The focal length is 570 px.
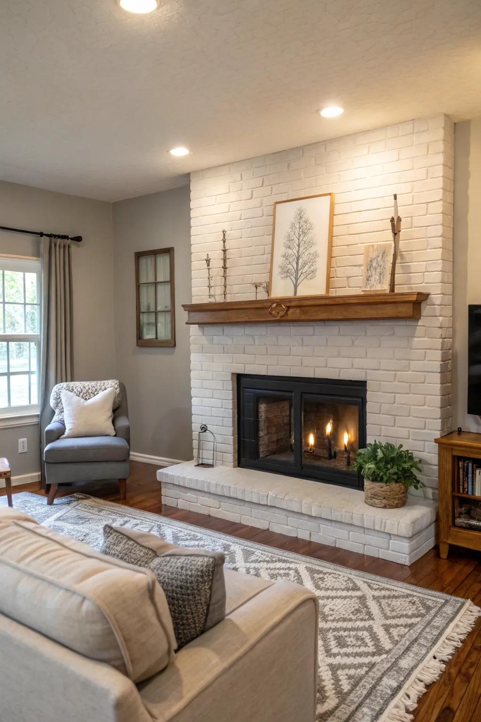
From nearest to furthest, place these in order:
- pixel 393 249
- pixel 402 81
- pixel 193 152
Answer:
pixel 402 81, pixel 393 249, pixel 193 152

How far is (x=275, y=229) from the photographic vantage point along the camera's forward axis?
4.11 metres

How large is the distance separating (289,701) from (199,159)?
12.1ft

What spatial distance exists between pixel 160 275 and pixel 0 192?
60.0 inches

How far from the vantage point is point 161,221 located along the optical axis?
209 inches

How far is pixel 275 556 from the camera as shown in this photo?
3.28 m

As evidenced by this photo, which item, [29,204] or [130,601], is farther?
[29,204]

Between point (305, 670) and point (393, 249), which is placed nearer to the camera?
point (305, 670)

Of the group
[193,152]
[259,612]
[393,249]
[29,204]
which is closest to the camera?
[259,612]

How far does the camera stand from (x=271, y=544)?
11.5 ft

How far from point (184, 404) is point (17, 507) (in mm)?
1693

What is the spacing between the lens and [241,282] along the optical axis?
4.39 m

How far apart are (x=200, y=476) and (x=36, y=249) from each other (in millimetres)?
2556

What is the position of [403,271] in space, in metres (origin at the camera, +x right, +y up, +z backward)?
(1.02, 0.56, -3.55)

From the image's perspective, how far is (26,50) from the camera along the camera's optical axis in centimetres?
257

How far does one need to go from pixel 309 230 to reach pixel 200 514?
215cm

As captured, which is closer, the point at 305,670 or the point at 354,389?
the point at 305,670

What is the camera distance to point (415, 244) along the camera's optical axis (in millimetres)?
3504

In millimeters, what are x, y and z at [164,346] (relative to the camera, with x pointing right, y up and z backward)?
(-713, 139, -5355)

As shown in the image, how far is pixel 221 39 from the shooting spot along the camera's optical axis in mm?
2473

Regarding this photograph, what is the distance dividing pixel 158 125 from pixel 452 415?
2.59m

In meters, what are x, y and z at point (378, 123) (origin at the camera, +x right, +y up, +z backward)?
(0.86, 1.48, -3.55)

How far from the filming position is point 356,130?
3.67 metres
